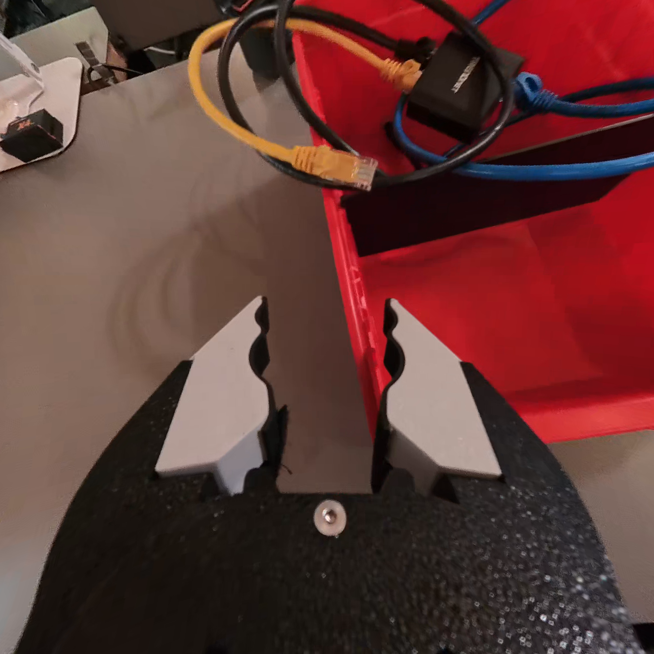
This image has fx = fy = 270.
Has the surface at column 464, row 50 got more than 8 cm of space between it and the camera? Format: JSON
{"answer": true}
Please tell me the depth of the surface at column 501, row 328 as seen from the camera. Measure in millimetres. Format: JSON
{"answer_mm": 204}
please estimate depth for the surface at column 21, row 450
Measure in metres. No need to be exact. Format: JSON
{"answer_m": 0.25}
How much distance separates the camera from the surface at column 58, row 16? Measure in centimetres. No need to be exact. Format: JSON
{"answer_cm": 156}
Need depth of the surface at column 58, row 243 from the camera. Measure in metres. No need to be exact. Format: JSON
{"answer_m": 0.30}
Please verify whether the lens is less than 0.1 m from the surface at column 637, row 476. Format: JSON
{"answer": false}
